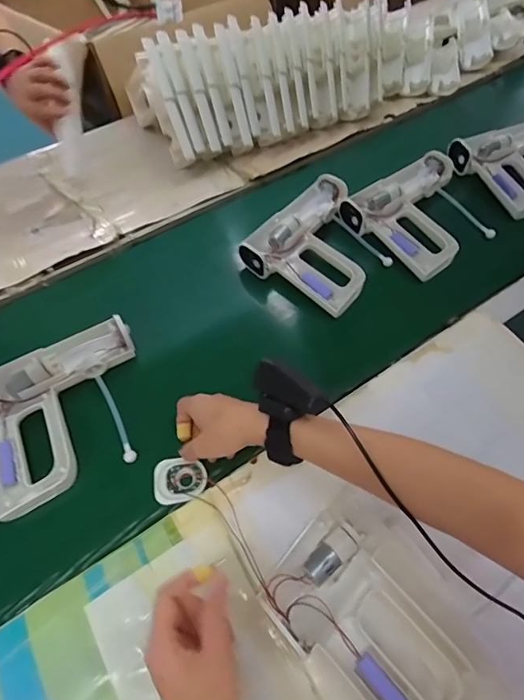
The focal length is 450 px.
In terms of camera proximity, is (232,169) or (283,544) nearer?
(283,544)

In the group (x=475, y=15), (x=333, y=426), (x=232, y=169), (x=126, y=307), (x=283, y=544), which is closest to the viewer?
(x=333, y=426)

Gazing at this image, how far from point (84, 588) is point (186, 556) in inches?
3.98

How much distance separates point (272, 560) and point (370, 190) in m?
0.592

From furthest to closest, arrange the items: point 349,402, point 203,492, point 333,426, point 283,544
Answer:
point 349,402 → point 203,492 → point 283,544 → point 333,426

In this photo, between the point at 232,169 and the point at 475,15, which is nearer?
the point at 232,169

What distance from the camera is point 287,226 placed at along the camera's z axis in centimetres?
68.6

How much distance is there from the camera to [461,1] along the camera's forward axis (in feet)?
3.849

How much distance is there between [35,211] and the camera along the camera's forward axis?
76.9 centimetres

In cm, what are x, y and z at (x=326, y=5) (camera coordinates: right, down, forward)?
(12.9, -68.3, 84.7)

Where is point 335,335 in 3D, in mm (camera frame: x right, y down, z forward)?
(111, -24, 676)

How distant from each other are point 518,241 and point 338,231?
279 millimetres

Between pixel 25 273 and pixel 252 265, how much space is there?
1.159 ft

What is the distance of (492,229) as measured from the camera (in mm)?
704

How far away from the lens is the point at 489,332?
0.590 m

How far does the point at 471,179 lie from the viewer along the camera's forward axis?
30.73 inches

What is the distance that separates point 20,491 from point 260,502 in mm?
265

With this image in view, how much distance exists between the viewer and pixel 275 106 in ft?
2.675

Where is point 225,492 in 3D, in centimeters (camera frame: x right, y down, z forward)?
(-4.0, 15.4, 49.5)

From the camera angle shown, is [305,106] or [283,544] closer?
[283,544]

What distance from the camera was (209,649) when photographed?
1.117 feet

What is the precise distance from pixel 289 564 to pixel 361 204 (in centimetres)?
56.3

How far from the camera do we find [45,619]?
1.419ft
